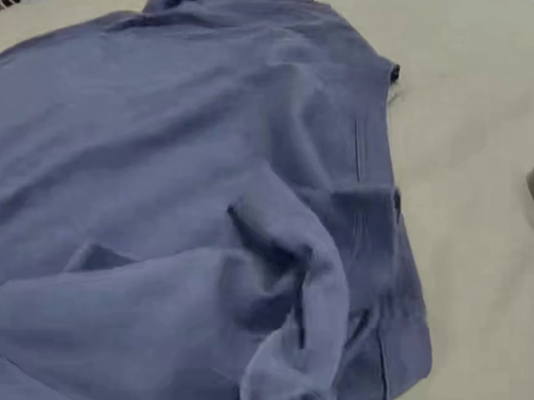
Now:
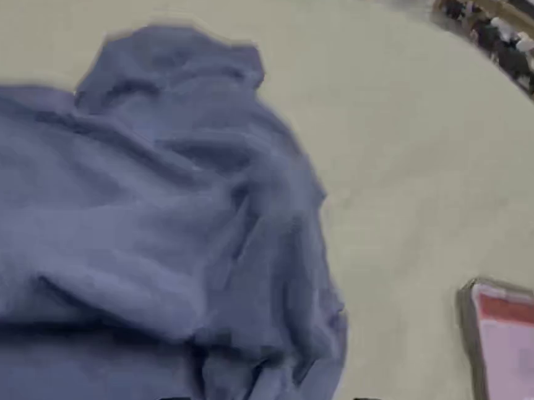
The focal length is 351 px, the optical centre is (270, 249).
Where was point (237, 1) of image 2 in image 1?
out of view
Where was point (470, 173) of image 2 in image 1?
[517, 74]
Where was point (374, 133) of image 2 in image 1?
[410, 49]
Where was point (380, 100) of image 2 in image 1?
[410, 24]
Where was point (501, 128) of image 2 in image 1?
out of view
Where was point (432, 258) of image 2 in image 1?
[494, 146]
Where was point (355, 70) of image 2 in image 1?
[381, 4]
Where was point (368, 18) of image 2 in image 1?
out of view
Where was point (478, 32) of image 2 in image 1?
out of view
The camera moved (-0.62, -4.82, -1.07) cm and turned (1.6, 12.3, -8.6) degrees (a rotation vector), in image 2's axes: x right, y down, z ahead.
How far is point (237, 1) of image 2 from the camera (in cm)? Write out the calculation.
In image 1: out of view, so can't triangulate
Estimated depth ≈ 47.9 cm
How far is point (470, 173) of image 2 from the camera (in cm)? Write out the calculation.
In image 1: (517, 74)
Lens distortion: too large to triangulate
Estimated depth ≈ 31.2 cm
